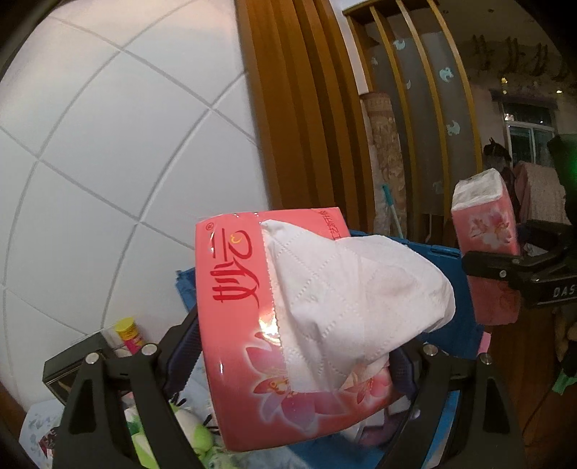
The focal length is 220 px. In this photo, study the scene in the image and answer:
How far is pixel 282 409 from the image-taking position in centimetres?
6.8

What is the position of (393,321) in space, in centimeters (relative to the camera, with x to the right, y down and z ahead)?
(4.0, 2.9, 7.3)

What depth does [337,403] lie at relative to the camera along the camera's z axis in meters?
0.07

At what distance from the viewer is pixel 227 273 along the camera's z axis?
0.308 ft

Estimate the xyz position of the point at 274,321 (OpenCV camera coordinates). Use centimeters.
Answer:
(-0.5, 3.0, 8.3)

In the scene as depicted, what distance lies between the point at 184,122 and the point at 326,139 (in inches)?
19.39

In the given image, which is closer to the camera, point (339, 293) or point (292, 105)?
point (339, 293)

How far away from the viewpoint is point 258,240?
10.2 cm

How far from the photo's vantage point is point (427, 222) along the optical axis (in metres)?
1.26

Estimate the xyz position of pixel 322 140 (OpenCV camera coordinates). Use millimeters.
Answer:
(120, -357, 696)

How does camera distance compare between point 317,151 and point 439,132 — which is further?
point 439,132

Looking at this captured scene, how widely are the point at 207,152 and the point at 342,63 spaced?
684mm

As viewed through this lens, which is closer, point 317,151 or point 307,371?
point 307,371

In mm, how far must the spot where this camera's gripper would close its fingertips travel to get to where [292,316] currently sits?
51

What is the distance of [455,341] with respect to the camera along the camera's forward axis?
344mm

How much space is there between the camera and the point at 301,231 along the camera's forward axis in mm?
101

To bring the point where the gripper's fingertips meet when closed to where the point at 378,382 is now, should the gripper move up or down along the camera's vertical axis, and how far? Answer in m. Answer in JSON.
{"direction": "down", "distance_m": 0.024}

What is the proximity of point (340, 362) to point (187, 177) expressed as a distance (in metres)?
0.67

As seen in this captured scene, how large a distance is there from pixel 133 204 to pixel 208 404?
1.868 ft

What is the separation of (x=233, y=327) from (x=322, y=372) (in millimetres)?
39

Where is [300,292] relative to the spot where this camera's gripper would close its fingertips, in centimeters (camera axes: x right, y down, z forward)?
(0.5, -1.6, -4.7)

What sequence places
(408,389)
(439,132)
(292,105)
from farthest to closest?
(439,132) → (292,105) → (408,389)

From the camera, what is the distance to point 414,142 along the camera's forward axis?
1058 mm

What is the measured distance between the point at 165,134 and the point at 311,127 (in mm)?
464

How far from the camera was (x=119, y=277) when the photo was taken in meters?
0.51

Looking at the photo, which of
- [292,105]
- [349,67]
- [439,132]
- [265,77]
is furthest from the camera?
[439,132]

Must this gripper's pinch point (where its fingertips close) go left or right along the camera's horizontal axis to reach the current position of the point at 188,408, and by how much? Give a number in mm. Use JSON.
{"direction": "left", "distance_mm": 233}
